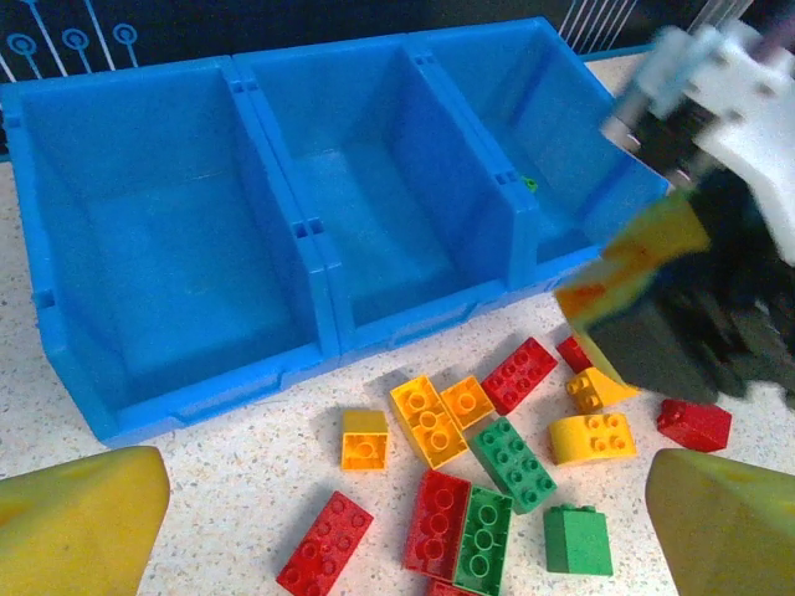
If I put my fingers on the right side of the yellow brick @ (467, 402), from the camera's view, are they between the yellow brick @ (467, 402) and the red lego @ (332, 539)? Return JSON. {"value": "no"}
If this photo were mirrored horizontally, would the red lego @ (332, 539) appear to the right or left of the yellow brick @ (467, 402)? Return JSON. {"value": "right"}
